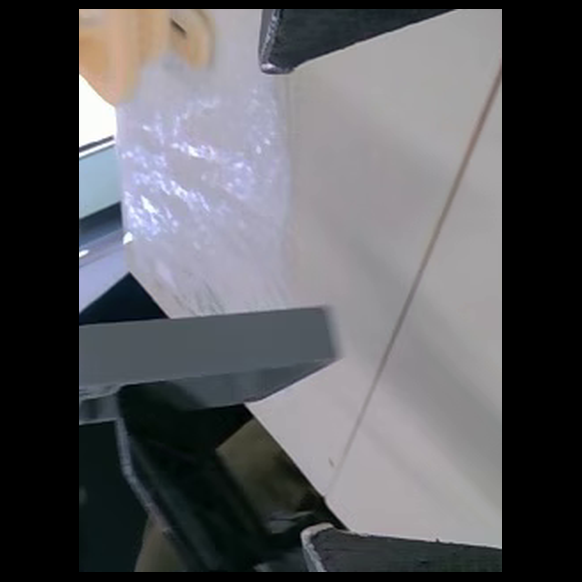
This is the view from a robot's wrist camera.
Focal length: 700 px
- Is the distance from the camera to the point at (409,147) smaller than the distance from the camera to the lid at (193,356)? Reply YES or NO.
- NO
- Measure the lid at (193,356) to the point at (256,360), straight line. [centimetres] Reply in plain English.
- It comes to 1.8 centimetres.
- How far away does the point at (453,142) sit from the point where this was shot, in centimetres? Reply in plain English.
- Maybe 37.3 centimetres.
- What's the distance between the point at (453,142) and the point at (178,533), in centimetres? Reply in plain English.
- It's about 25.6 centimetres.
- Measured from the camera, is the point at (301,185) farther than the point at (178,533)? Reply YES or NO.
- YES
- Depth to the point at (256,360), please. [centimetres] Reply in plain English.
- Roughly 19.8 centimetres.
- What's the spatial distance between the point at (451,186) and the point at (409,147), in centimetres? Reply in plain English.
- Looks like 3.5 centimetres.
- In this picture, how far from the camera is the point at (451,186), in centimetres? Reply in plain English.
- 38.6 centimetres, roughly.
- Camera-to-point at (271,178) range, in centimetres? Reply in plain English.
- The camera is 52.2 centimetres from the point at (271,178).
